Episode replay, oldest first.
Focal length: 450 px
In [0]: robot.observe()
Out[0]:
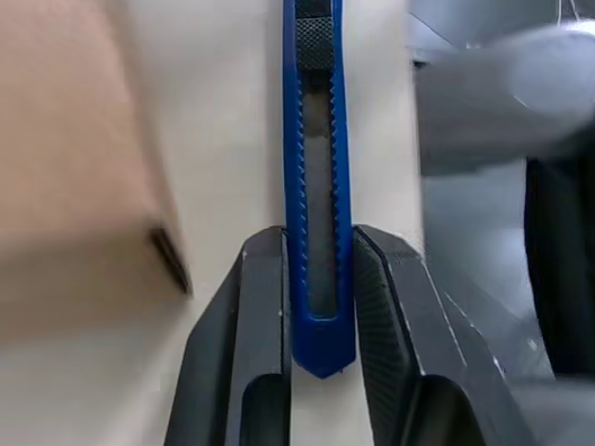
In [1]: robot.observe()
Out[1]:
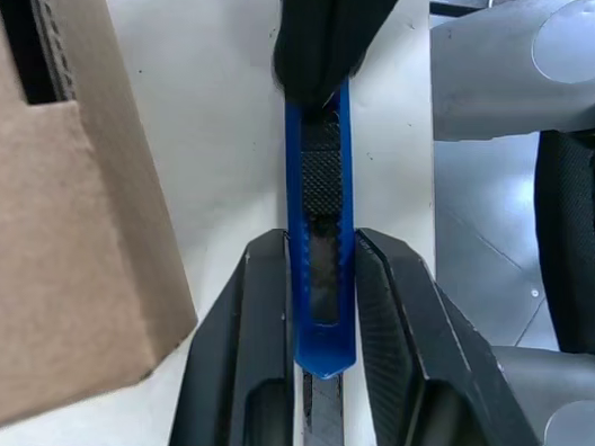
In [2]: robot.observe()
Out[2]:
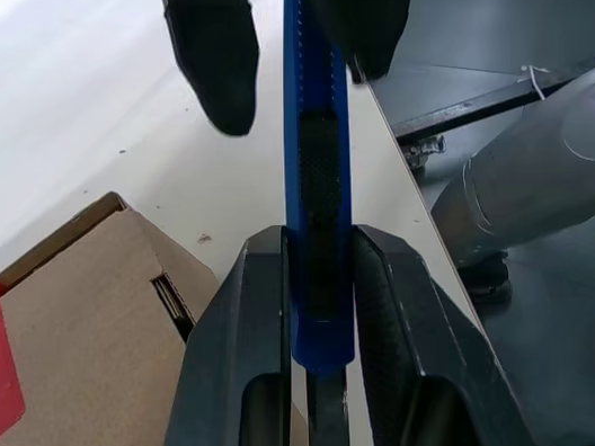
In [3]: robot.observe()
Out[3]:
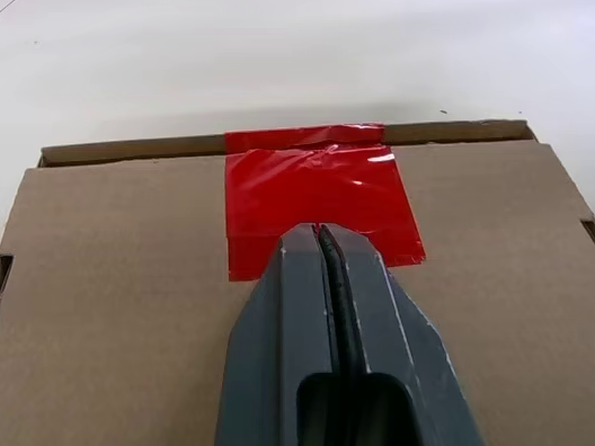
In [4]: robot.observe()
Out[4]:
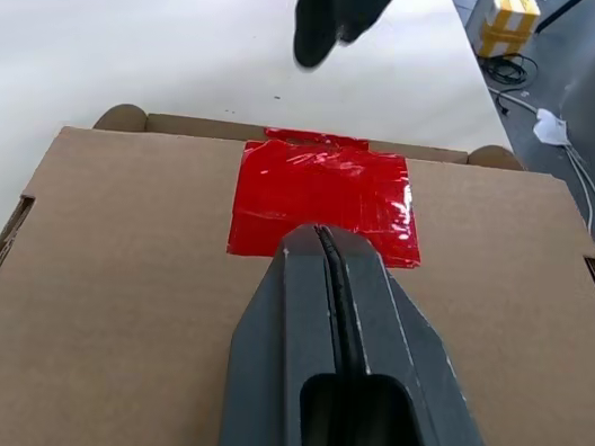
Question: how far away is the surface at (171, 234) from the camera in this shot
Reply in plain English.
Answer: Approximately 10.5 centimeters.

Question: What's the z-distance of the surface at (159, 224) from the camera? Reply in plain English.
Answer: Looks like 10.6 centimeters.

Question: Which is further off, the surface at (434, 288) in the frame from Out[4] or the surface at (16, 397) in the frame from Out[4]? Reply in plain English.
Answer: I'd go with the surface at (434, 288) in the frame from Out[4].

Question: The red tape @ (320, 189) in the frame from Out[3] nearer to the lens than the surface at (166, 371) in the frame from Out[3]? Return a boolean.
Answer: false

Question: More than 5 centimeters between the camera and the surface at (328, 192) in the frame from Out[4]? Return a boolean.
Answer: true

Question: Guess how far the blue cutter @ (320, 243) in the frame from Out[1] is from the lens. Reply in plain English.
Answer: It's 10.2 centimeters away.

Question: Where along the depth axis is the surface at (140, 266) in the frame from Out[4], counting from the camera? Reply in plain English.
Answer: 10.0 centimeters.

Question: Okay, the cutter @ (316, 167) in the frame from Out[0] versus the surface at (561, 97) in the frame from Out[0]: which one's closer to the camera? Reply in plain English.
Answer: The cutter @ (316, 167) in the frame from Out[0], I think.

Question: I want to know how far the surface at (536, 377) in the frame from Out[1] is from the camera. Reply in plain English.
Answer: Looks like 27.0 centimeters.

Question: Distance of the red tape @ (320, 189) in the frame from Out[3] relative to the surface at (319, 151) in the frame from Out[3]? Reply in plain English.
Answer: 1.2 centimeters or so.

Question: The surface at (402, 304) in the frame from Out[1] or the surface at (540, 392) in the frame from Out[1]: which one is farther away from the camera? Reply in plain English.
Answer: The surface at (540, 392) in the frame from Out[1] is farther.

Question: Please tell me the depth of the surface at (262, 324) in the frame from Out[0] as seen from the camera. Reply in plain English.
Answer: Approximately 6.6 centimeters.

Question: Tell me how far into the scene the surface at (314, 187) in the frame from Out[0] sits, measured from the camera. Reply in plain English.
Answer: 10.1 centimeters, roughly.

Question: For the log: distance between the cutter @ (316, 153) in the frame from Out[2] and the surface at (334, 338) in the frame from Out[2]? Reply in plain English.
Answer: They're about 4.0 centimeters apart.

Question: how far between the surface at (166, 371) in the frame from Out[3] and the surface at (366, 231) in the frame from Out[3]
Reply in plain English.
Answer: 5.5 centimeters

